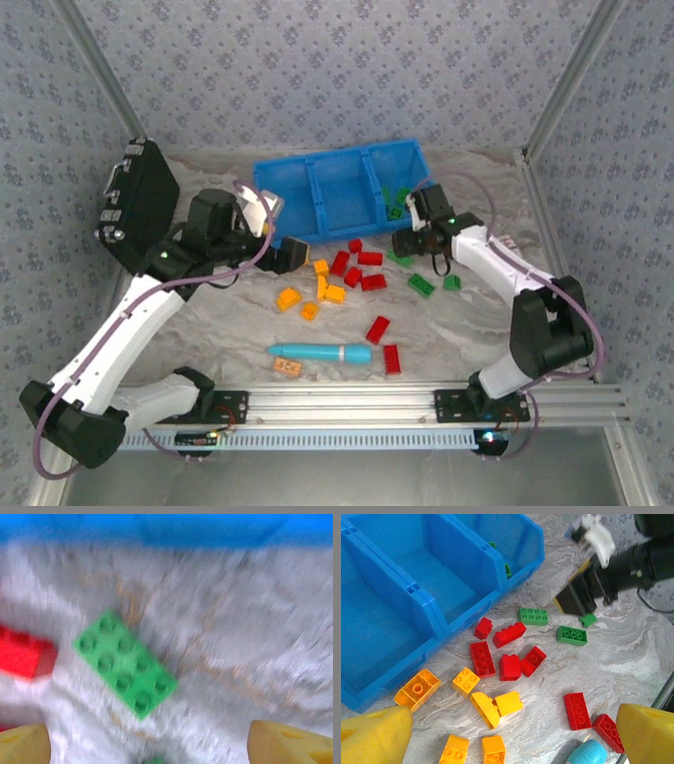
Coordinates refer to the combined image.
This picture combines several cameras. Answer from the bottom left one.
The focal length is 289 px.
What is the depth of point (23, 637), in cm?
17.5
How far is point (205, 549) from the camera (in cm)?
19.5
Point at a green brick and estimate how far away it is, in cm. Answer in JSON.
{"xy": [124, 663], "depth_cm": 17.3}
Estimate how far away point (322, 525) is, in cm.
13.7
